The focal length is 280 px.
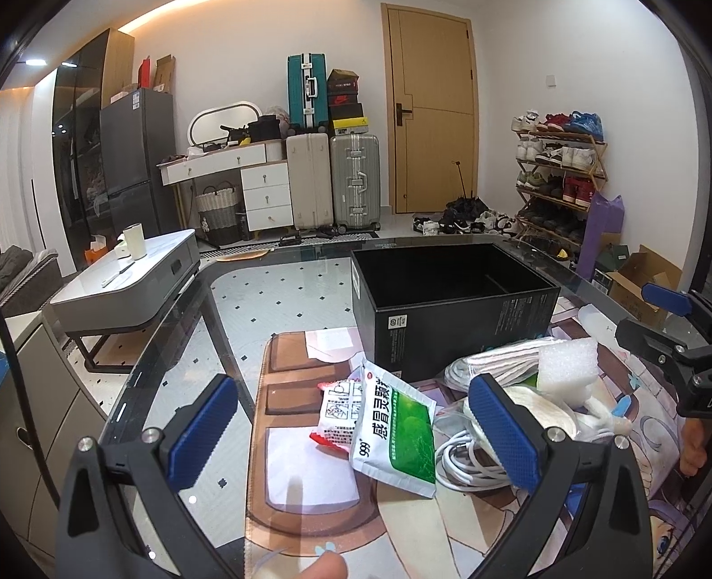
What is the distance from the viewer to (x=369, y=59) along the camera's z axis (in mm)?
1753

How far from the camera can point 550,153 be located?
4.011ft

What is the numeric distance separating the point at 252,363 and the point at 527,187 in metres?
1.92

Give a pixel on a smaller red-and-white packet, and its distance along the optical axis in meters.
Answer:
(336,412), 0.161 meters

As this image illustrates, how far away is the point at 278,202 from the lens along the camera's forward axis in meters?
1.85

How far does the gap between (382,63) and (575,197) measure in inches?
73.69

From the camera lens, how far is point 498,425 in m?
0.08

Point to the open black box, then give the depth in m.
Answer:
(450, 307), 0.186 m

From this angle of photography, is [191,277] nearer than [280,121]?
Yes

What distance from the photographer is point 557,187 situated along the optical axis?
4.246 feet

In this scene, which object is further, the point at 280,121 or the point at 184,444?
the point at 280,121

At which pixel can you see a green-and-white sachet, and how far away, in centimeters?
[396,428], 14.3 centimeters

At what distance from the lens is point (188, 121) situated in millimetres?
1716

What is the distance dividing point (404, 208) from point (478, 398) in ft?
8.37

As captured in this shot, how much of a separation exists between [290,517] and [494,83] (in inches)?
114.10

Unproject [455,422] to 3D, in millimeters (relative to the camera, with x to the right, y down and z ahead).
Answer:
(71, 95, 171)

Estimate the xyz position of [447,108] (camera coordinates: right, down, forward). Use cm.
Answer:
(85.1, -168.5, 205.9)

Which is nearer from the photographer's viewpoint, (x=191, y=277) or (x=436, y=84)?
(x=191, y=277)

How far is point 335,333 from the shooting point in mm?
272

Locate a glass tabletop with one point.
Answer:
[186,338]

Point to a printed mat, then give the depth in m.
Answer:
[311, 491], 0.131 m

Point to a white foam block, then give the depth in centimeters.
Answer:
[567, 363], 11.0 centimeters

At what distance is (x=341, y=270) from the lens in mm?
443
